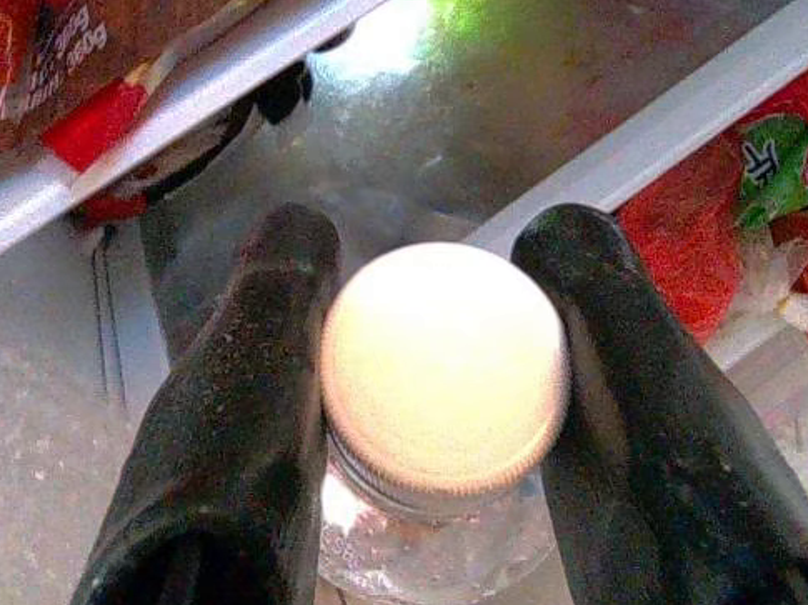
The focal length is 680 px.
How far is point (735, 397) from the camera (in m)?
0.065
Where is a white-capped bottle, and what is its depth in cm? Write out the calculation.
Position in the image: (443, 370)
Edge pixels: (330, 427), (560, 427)
Apparent size = 560 − 330 = 230 px
Actual size ≈ 2.5 cm
Distance from the camera = focal length × actual size / apparent size = 680 × 2.5 / 230 = 7.4 cm
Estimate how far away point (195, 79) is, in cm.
15.1
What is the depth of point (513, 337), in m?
0.077
